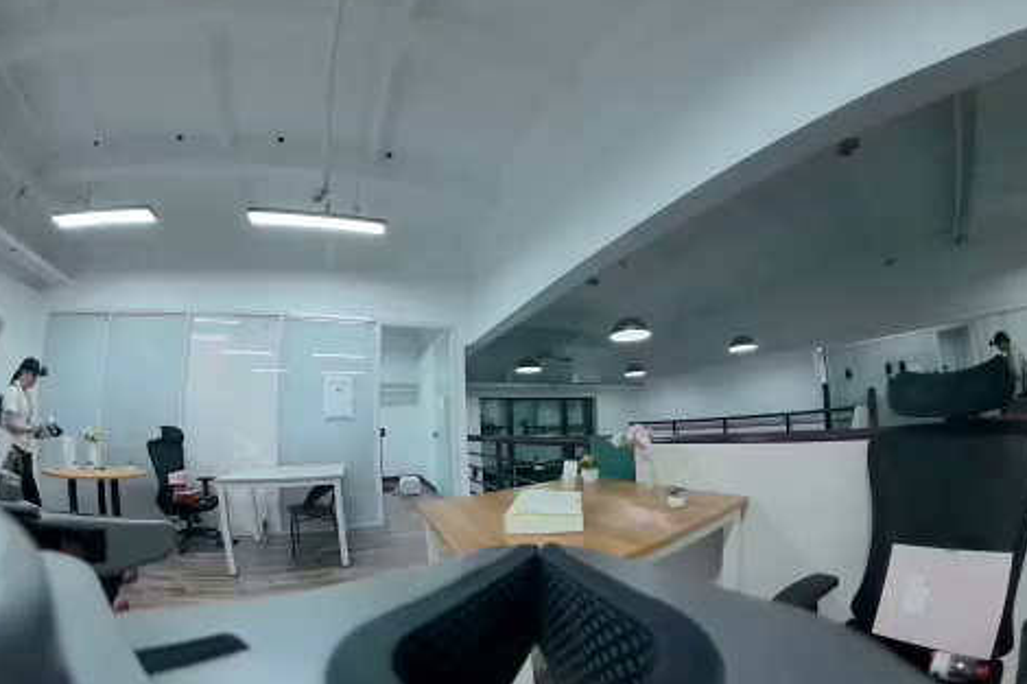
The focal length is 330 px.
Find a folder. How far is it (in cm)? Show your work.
Location: (549, 512)
Edges: (508, 511), (582, 511)
Size in the image = 582 - 508 = 74 px
Real size ≈ 23.3 cm
Distance from the camera = focal length · real size / size in the image = 330 · 23.3 / 74 = 103.9 cm
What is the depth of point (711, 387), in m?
5.72
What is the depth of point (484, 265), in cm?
375.9
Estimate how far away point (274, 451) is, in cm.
288.3
